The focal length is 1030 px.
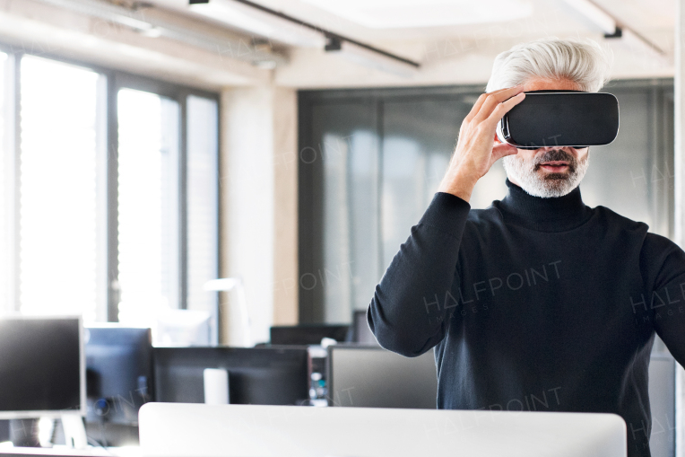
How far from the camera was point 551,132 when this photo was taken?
147cm

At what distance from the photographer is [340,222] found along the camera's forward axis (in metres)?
8.02

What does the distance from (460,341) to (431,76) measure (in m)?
6.21

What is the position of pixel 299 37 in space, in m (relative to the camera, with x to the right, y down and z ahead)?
(-0.25, -1.12, 6.12)

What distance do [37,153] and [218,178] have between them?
6.26 feet

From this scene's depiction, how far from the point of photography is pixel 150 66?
22.7 feet

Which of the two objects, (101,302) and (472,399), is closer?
(472,399)

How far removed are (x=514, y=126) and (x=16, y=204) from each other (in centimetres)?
488

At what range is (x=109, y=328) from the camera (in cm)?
416

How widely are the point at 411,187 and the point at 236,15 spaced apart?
2774mm

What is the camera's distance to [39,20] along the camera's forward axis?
18.3 ft

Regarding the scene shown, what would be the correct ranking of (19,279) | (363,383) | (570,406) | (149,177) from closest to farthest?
(570,406) < (363,383) < (19,279) < (149,177)

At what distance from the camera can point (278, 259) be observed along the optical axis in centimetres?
784

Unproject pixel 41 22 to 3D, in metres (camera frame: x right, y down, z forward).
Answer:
(-1.58, -1.08, 5.60)

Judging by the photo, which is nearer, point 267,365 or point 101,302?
point 267,365

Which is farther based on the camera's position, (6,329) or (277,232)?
(277,232)

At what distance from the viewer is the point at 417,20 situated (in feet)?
16.4

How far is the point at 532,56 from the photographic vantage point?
1666 millimetres

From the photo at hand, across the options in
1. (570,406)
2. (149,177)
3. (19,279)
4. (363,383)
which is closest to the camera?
(570,406)

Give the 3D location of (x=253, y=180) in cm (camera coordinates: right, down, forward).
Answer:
(-66, -36, 783)

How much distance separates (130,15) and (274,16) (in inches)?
30.2

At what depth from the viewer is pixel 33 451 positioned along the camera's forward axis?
1.15 meters

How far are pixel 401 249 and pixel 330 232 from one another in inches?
258
